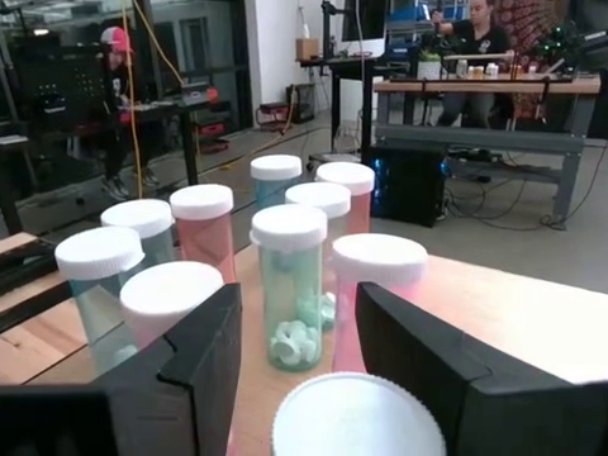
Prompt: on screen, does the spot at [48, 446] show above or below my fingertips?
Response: Below.

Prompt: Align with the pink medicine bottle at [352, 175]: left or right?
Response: Right.

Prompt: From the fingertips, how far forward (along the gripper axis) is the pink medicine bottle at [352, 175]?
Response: 8.8 centimeters.

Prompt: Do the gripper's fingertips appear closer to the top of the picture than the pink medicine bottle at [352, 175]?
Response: No.

